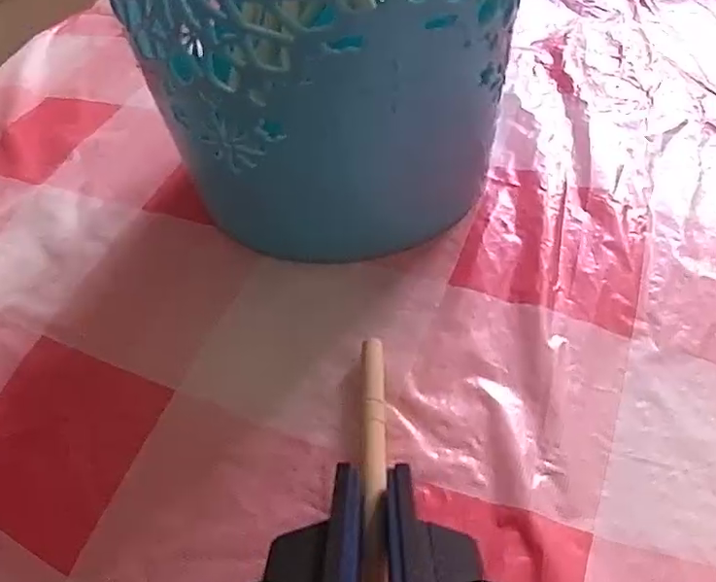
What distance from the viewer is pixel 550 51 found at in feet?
0.800

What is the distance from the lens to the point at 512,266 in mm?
167

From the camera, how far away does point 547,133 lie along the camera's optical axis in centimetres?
20.6

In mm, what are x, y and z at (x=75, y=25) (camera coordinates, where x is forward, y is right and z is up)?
(308, -170, 163)

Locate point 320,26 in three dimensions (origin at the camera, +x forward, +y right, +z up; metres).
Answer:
(0.111, -0.008, 0.053)

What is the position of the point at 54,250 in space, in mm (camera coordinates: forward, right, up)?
(189, -105, 16)

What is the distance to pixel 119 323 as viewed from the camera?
166 millimetres

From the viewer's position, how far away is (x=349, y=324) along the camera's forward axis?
0.523 feet

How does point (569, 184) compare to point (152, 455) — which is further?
point (569, 184)

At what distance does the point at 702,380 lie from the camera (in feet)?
0.453

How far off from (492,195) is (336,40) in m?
0.089

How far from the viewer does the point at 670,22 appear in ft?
0.862

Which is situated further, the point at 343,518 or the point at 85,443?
the point at 85,443

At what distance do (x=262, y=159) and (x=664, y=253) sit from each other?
121mm

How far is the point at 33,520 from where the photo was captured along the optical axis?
0.127 meters

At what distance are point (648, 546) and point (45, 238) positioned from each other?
20.9cm

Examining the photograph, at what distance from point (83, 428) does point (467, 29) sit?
0.137 meters

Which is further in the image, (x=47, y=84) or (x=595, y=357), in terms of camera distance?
(x=47, y=84)

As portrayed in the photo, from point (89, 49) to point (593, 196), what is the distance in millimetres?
264

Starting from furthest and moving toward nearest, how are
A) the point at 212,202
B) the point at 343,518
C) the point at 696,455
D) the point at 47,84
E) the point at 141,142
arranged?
the point at 47,84, the point at 141,142, the point at 212,202, the point at 696,455, the point at 343,518

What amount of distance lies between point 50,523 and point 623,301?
0.537ft

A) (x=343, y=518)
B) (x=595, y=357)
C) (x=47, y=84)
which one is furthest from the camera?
(x=47, y=84)

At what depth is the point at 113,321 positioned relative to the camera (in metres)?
0.167
